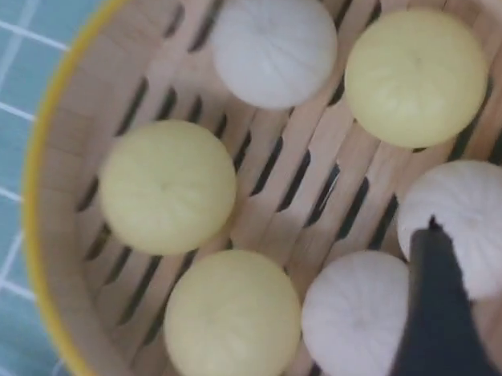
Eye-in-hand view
For a person standing where the camera is and facing the same way, which hand, right or left, is nearer to the yellow bun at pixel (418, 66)? Format: JSON Answer: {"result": "right"}
In a selfie-style mirrored version of this photo, is the yellow bun on the left side? Format: JSON Answer: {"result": "yes"}
